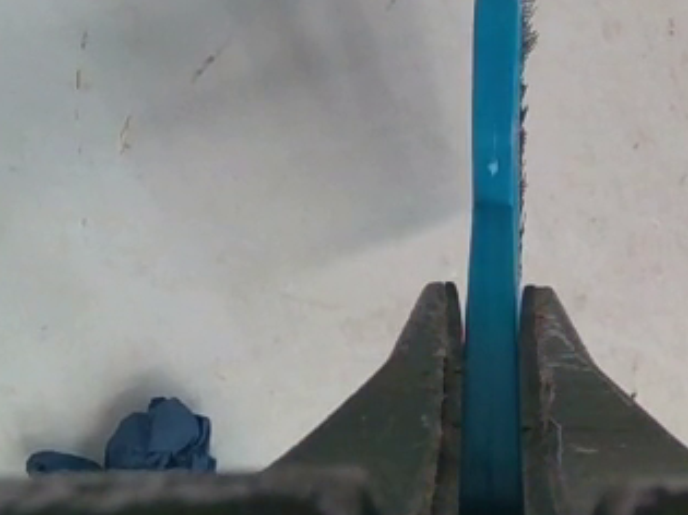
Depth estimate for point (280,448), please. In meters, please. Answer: 0.291 m, roughly.
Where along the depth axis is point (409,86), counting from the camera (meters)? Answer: Close to 0.290 m.
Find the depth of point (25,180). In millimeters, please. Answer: Looks like 282 mm.
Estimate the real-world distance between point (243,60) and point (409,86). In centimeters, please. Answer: I get 5.0 cm.
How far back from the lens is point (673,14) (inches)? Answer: That's 11.6 in.
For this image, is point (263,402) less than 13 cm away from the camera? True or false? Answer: false
